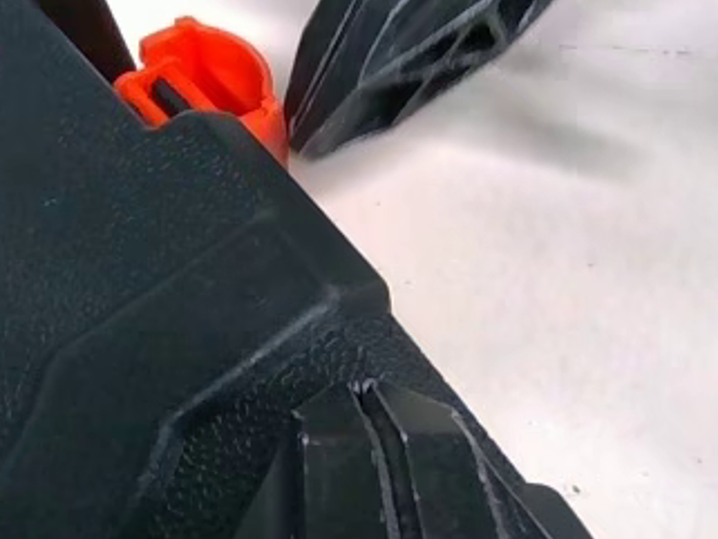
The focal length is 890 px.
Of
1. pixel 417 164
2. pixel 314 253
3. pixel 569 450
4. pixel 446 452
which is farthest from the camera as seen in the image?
pixel 417 164

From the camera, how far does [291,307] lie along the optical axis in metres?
0.103

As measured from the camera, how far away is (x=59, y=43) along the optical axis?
0.413 feet

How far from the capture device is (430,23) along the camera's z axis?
0.477 ft

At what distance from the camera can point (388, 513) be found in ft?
0.227

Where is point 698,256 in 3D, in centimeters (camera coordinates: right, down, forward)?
(6.4, -0.2, 17.4)

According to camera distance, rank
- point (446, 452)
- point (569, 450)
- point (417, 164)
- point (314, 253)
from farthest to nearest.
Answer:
point (417, 164) → point (569, 450) → point (314, 253) → point (446, 452)

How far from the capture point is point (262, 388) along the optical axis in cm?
9.9

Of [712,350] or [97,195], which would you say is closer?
[97,195]

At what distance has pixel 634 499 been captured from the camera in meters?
0.147

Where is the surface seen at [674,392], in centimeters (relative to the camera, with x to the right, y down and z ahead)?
(5.5, 2.2, 15.8)

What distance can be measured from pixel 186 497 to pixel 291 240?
34mm

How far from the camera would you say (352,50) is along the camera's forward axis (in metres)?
0.148

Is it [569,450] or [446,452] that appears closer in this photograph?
[446,452]

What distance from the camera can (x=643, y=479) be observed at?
5.86 inches

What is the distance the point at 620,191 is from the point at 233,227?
0.097 m

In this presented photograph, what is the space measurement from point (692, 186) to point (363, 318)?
0.340ft

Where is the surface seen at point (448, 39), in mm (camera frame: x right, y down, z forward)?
(14, -37, 151)

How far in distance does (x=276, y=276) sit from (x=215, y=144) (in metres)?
0.022

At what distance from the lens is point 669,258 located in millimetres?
173

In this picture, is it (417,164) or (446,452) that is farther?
(417,164)

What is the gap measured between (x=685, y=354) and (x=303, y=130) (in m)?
0.079

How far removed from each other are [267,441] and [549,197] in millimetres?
100
